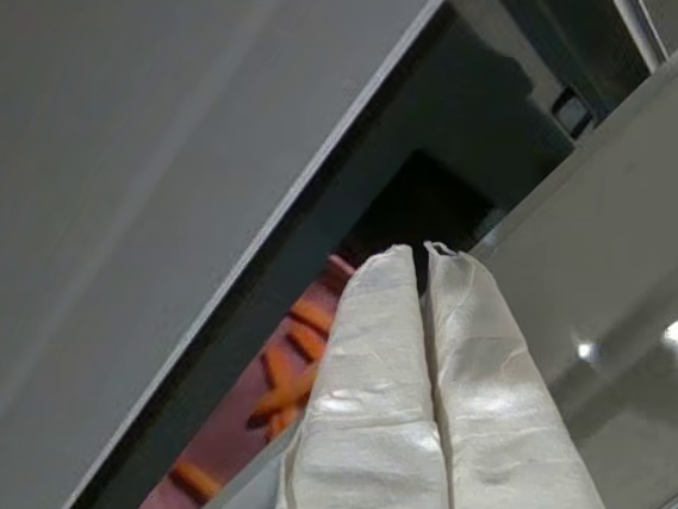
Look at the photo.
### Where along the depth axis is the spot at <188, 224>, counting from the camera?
17.1 cm

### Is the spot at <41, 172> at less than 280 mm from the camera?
yes

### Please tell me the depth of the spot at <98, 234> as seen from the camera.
19.1 cm

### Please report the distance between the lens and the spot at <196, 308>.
16.3 cm

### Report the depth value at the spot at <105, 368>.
17.6 cm

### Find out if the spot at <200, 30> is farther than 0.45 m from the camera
no

